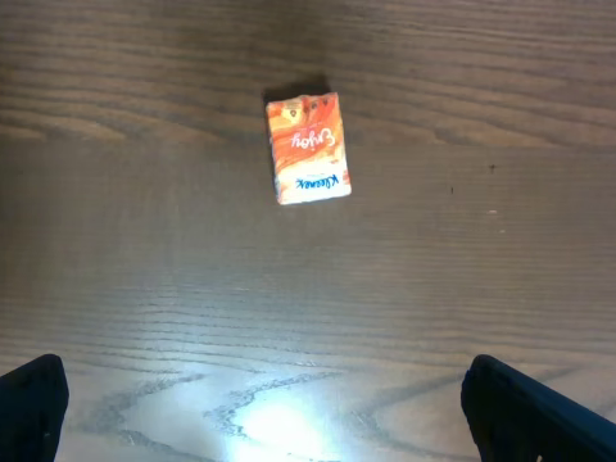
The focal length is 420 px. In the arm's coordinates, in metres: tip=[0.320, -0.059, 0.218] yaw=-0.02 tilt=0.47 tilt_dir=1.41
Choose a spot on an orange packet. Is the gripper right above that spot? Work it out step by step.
Orange packet: pixel (304, 116)
Spot straight below the gripper: (241, 277)
Offset right in the image: about 0.043 m
Offset up in the image: about 0.118 m
Image right, in the arm's axes = (cos(yaw), sin(yaw)) = (cos(-0.02), sin(-0.02)) = (1.000, -0.020)
Image up, in the arm's axes = (-sin(yaw), cos(yaw)) = (0.020, 1.000)
Move = offset right * image right + offset up * image up = 0.043 * (1.000, -0.020) + 0.118 * (0.020, 1.000) = (0.045, 0.117) m
New position = tip + move = (0.320, -0.059) + (0.045, 0.117) = (0.365, 0.058) m
Length of the move = sqrt(0.045^2 + 0.117^2) = 0.125 m
Lined up (within 0.02 m)? 0.125 >= 0.02, so no
